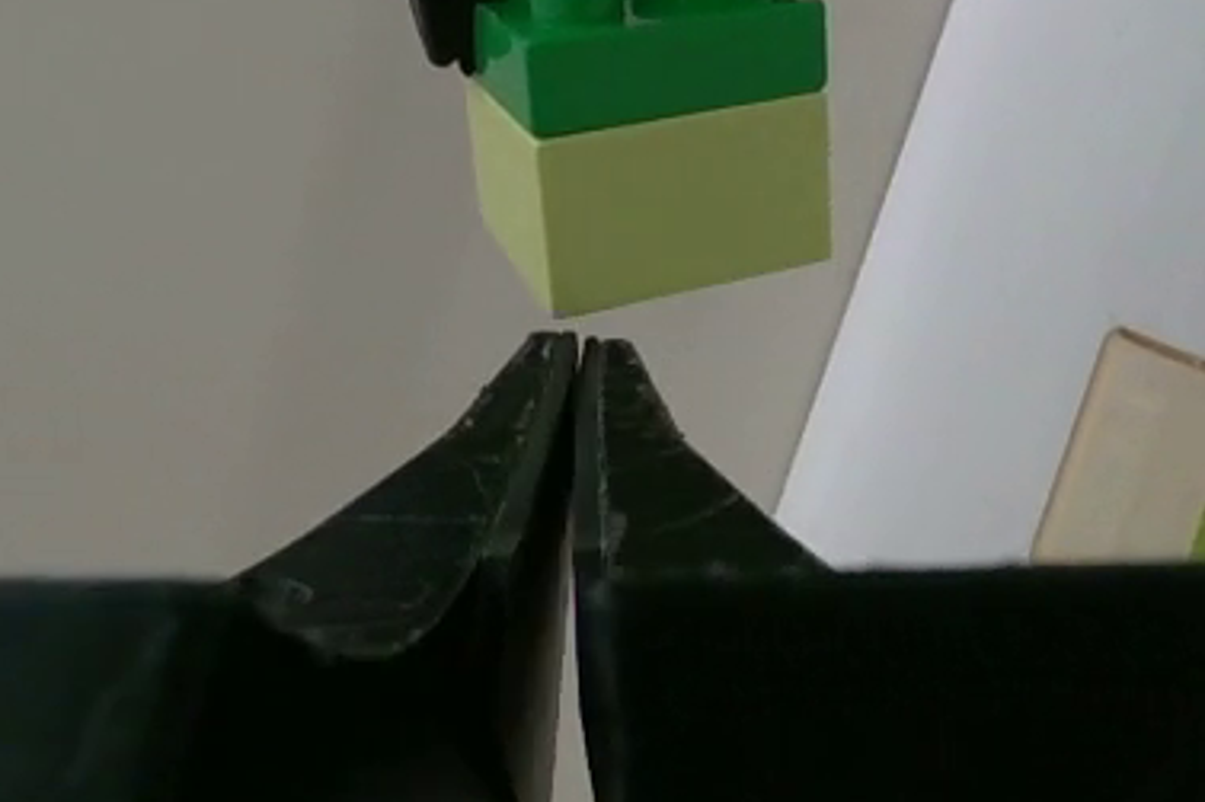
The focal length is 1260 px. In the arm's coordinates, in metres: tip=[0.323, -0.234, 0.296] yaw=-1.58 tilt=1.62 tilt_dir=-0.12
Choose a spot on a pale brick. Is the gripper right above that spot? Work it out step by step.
Pale brick: at (660, 202)
Going straight down, the gripper lands: right of the image
Gap right in the image ≈ 0.031 m (as if seen from straight overhead; perspective puts the point's pixel left of the landing spot)
Gap up in the image ≈ -0.004 m
Image right, in the arm's axes = (cos(yaw), sin(yaw)) = (cos(-1.58), sin(-1.58)) = (-0.009, -1.000)
Image up, in the arm's axes = (-sin(yaw), cos(yaw)) = (1.000, -0.009)
Move = gap right · image right + gap up · image up = 0.031 · (-0.009, -1.000) + (-0.004) · (1.000, -0.009) = (-0.004, -0.031) m
Goal = tip + move = (0.323, -0.234) + (-0.004, -0.031) = (0.319, -0.265) m
Length of the move = √((-0.004)² + (-0.031)²) = 0.031 m
Lined up (within 0.02 m)? 0.031 ≥ 0.02, so no
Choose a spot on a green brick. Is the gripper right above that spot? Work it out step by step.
Green brick: at (644, 33)
Going straight down, the gripper lands: right of the image
Gap right in the image ≈ 0.045 m (as if seen from straight overhead; perspective puts the point's pixel left of the landing spot)
Gap up in the image ≈ 0.003 m
Image right, in the arm's axes = (cos(yaw), sin(yaw)) = (cos(-1.58), sin(-1.58)) = (-0.009, -1.000)
Image up, in the arm's axes = (-sin(yaw), cos(yaw)) = (1.000, -0.009)
Move = gap right · image right + gap up · image up = 0.045 · (-0.009, -1.000) + 0.003 · (1.000, -0.009) = (0.003, -0.045) m
Goal = tip + move = (0.323, -0.234) + (0.003, -0.045) = (0.326, -0.279) m
Length of the move = √(0.003² + (-0.045)²) = 0.045 m
Lined up (within 0.02 m)? 0.045 ≥ 0.02, so no
